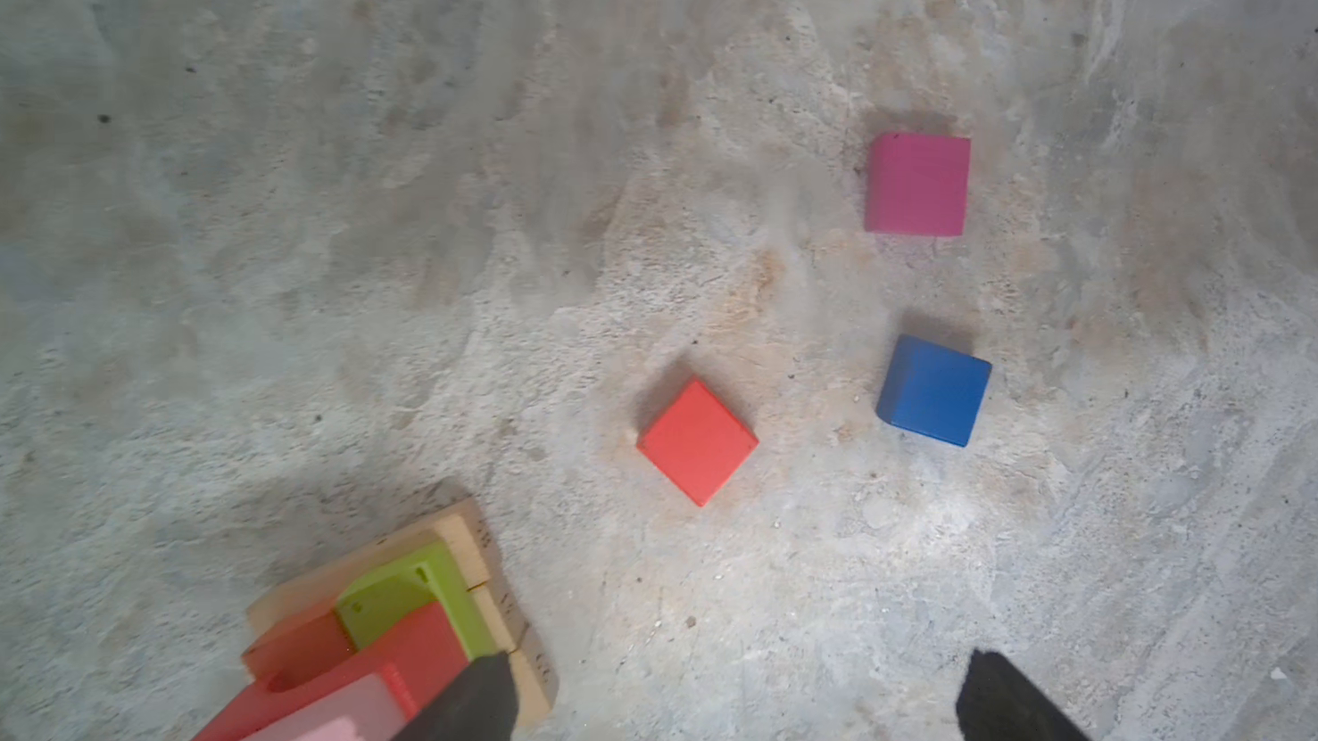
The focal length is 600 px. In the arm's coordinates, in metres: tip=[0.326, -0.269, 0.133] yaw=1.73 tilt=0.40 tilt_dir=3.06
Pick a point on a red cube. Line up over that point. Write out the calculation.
Red cube: at (700, 442)
Spot straight below the gripper: (705, 472)
Error right in the image ≈ -0.002 m
Error up in the image ≈ 0.009 m
Image right, in the arm's axes = (cos(yaw), sin(yaw)) = (cos(1.73), sin(1.73)) = (-0.159, 0.987)
Image up, in the arm's axes = (-sin(yaw), cos(yaw)) = (-0.987, -0.159)
Move = error right * image right + error up * image up = -0.002 * (-0.159, 0.987) + 0.009 * (-0.987, -0.159) = (-0.009, -0.003) m
Goal = tip + move = (0.326, -0.269) + (-0.009, -0.003) = (0.317, -0.272) m
Length of the move = sqrt((-0.009)^2 + (-0.003)^2) = 0.009 m
Lined up before moving (within 0.02 m)? 0.009 < 0.02, so yes
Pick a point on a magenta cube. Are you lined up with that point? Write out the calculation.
Magenta cube: at (920, 167)
Spot straight below the gripper: (705, 472)
Error right in the image ≈ 0.071 m
Error up in the image ≈ 0.094 m
Image right, in the arm's axes = (cos(yaw), sin(yaw)) = (cos(1.73), sin(1.73)) = (-0.159, 0.987)
Image up, in the arm's axes = (-sin(yaw), cos(yaw)) = (-0.987, -0.159)
Move = error right * image right + error up * image up = 0.071 * (-0.159, 0.987) + 0.094 * (-0.987, -0.159) = (-0.104, 0.055) m
Goal = tip + move = (0.326, -0.269) + (-0.104, 0.055) = (0.222, -0.214) m
Length of the move = sqrt((-0.104)^2 + 0.055^2) = 0.118 m
Lined up (within 0.02 m)? 0.118 >= 0.02, so no
